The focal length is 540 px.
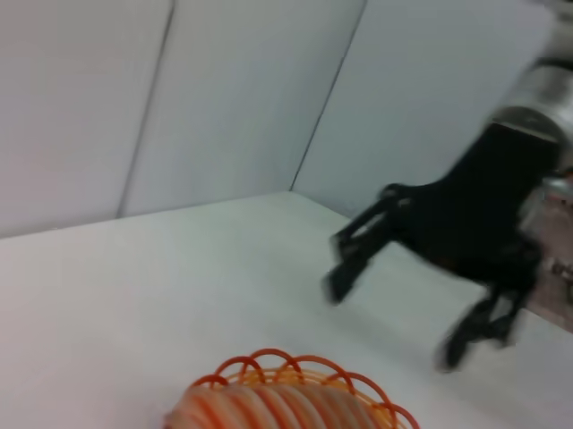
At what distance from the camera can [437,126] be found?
806 millimetres

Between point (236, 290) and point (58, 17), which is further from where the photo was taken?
point (236, 290)

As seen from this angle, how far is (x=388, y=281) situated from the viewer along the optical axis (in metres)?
0.67

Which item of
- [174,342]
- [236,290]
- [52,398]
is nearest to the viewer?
[52,398]

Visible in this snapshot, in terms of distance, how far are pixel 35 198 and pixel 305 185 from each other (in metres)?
0.50

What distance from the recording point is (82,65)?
44.6 cm

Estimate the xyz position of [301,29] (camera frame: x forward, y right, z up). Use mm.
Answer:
(703, 27, 242)

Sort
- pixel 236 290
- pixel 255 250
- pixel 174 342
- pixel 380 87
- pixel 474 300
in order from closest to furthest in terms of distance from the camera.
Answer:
pixel 174 342 < pixel 236 290 < pixel 255 250 < pixel 474 300 < pixel 380 87

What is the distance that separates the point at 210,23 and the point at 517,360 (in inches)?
18.69

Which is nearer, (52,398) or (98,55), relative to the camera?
(52,398)

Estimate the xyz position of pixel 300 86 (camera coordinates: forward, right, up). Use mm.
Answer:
(772, 28, 185)

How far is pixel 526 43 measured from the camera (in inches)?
29.21

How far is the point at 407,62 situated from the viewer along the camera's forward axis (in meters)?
0.81

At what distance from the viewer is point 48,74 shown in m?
0.42

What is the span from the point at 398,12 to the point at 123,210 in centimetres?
50.5

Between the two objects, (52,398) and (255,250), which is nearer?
(52,398)

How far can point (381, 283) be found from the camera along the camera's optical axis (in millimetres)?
656

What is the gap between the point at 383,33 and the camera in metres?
0.82

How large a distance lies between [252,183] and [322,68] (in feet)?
0.66

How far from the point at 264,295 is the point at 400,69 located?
1.512 ft

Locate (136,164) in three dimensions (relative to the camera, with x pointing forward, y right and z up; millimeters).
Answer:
(553, -145, 54)

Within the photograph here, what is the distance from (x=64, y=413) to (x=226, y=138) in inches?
16.72

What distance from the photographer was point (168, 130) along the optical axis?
571 mm
